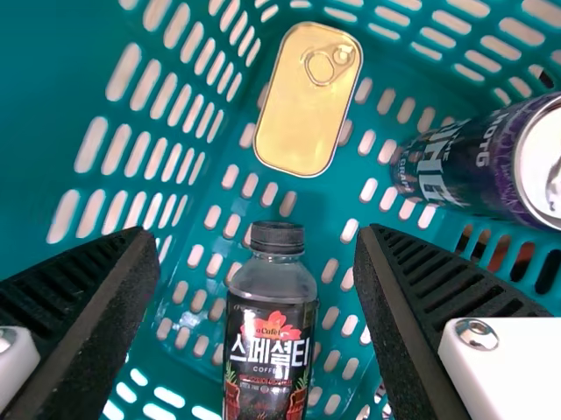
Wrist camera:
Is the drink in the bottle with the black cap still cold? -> I can't tell how cold the drink is from a photo.
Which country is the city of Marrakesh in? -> Marrakesh is in Morocco.
Quick one: the dark-labelled coffee bottle near [269, 337] nearer the lens than the spot at pixel [72, 51]? (Y/N) -> N
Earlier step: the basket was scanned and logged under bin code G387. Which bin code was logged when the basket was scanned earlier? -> The basket was logged under bin code G387.
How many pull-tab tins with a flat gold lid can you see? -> There is one flat tin with a gold lid.
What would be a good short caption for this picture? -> Gripper above groceries in a teal basket
If you measured from the camera, how much farther would the purple drink can near [481, 163] be than the spot at pixel [509, 352] (meters)? Number only. -> 0.086
What's the camera depth reading for the spot at pixel [422, 289] (meters)? Number only. -> 0.086
Camera-to-flat gold-lidded tin near [308, 98] range (meters)? Number only. -> 0.230
